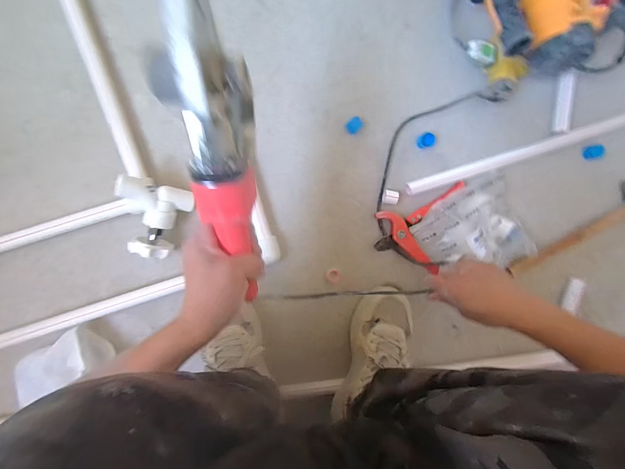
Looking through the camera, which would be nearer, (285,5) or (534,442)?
(534,442)

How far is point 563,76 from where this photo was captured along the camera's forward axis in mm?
559

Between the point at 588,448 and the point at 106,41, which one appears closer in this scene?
the point at 588,448

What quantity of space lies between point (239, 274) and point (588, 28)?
631 mm

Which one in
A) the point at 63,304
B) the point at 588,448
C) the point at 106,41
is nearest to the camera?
the point at 588,448

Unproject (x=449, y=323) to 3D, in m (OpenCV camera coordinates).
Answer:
(0.284, 0.183, 0.610)

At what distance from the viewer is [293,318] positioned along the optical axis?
58.0cm

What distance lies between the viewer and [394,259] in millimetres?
563

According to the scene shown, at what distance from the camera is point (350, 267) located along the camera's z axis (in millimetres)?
577

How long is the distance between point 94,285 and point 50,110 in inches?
12.49

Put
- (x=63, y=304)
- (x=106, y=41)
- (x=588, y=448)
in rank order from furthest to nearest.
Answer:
1. (x=63, y=304)
2. (x=106, y=41)
3. (x=588, y=448)

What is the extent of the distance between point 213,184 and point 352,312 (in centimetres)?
40.2

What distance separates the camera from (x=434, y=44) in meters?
0.535

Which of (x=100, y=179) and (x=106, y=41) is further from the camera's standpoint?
(x=100, y=179)

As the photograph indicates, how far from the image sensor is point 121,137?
1.581ft

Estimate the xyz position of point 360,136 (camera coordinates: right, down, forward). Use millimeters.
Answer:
(88, -180, 542)

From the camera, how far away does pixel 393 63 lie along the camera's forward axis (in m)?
0.538

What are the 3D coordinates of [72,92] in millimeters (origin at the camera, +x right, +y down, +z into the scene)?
(-420, -248, 518)

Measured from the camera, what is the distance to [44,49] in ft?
1.644

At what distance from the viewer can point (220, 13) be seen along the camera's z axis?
0.491 m

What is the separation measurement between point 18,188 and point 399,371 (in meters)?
0.710

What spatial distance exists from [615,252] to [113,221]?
1008 millimetres

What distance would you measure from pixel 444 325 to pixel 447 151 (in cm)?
34.9
